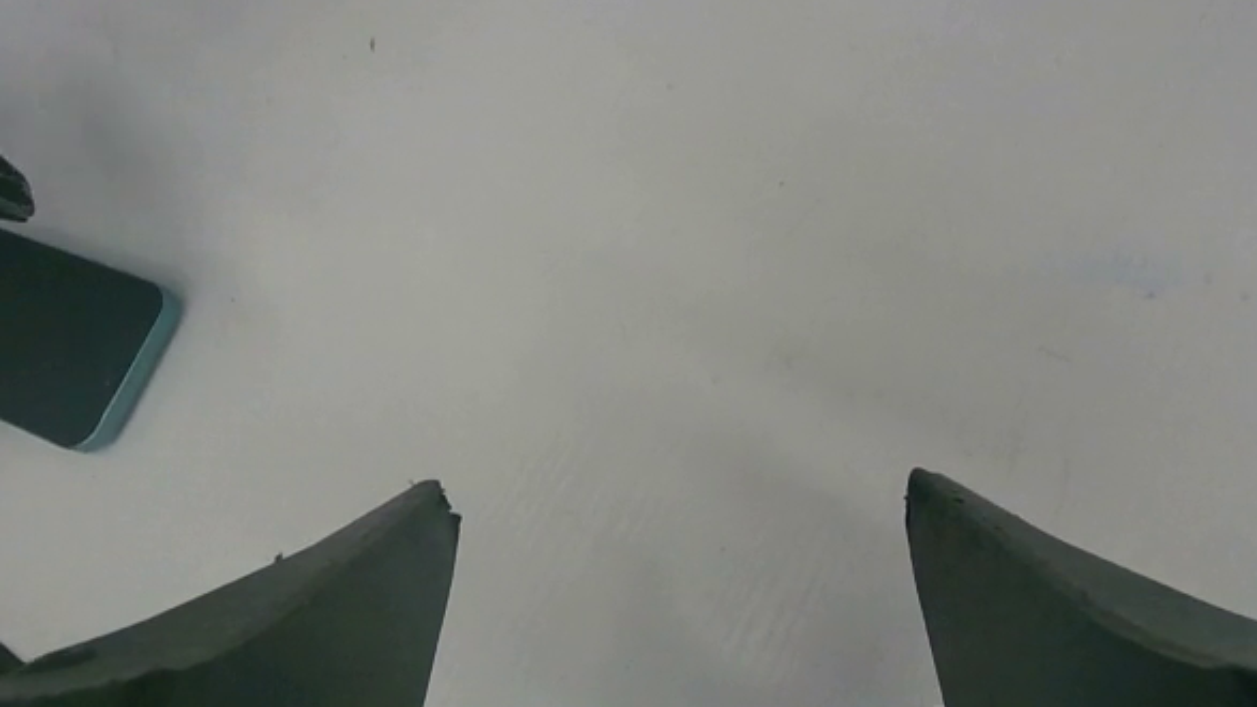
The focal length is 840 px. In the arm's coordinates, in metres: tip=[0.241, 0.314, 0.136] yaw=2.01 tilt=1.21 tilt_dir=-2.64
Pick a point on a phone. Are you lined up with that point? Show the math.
Phone: at (76, 363)
Going straight down, the gripper lands at: (753, 574)
Gap right in the image ≈ -0.259 m
Gap up in the image ≈ 0.085 m
Image right, in the arm's axes = (cos(yaw), sin(yaw)) = (cos(2.01), sin(2.01)) = (-0.425, 0.905)
Image up, in the arm's axes = (-sin(yaw), cos(yaw)) = (-0.905, -0.425)
Move = gap right · image right + gap up · image up = -0.259 · (-0.425, 0.905) + 0.085 · (-0.905, -0.425) = (0.033, -0.271) m
Goal = tip + move = (0.241, 0.314) + (0.033, -0.271) = (0.274, 0.043) m
Length of the move = √(0.033² + (-0.271)²) = 0.273 m
Lined up (within 0.02 m)? 0.273 ≥ 0.02, so no
